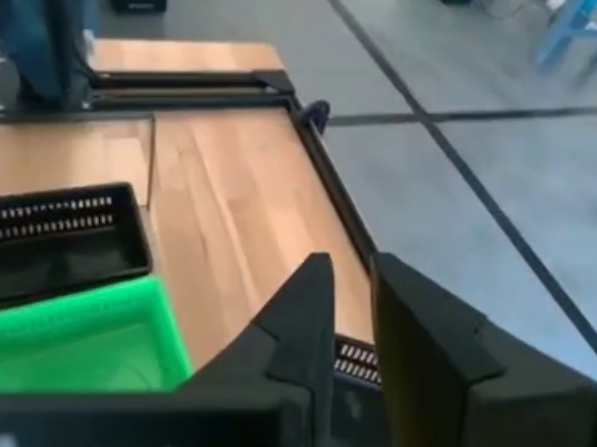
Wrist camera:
- Where do I need to move, side to side and up and down, to be pointing at the green basket at x=86, y=342?
- left 20.8 centimetres and down 23.9 centimetres
- Would the hand remain short of the green basket at x=86, y=342 following a 10 centimetres forward move along its axis? (yes/no)
- yes
